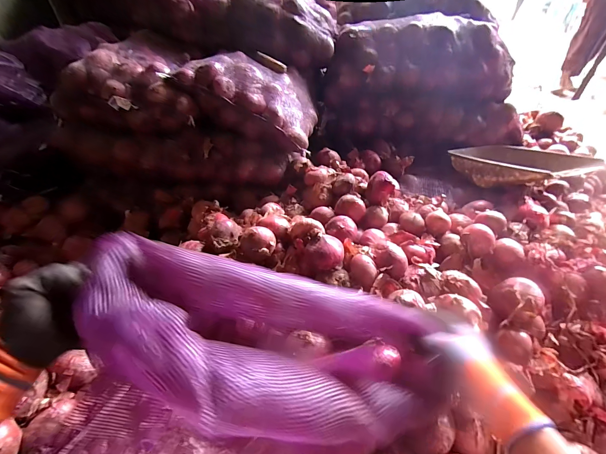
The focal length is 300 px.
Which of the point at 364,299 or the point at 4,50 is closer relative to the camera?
the point at 364,299

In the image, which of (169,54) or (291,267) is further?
(169,54)

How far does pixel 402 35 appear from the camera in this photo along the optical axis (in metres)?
1.099

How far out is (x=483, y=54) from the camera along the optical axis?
111.9 centimetres

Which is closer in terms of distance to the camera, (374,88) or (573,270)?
(573,270)

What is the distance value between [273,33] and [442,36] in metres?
0.623

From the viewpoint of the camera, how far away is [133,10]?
1019 mm

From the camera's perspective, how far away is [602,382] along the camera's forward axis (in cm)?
66.9

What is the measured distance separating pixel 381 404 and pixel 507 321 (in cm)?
51.4

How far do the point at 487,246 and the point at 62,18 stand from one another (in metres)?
2.591

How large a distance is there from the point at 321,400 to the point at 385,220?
0.638 metres

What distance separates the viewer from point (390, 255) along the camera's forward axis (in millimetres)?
694

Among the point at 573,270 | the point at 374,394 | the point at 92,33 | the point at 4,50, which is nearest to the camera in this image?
the point at 374,394

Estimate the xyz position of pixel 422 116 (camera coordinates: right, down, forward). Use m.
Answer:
(0.470, -0.436, 1.169)

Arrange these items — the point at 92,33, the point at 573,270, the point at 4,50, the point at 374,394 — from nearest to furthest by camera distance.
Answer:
1. the point at 374,394
2. the point at 573,270
3. the point at 4,50
4. the point at 92,33

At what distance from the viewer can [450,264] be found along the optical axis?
2.573 feet

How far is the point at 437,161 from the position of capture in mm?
1224

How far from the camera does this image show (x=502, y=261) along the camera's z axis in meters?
0.765

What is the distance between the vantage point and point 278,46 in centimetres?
104.2

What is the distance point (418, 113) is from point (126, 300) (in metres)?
1.196

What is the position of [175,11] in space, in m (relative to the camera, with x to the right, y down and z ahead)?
(-0.435, -0.737, 1.015)

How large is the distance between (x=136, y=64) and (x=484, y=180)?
118.2 centimetres

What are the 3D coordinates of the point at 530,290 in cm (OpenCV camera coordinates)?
(52.2, 14.6, 68.2)
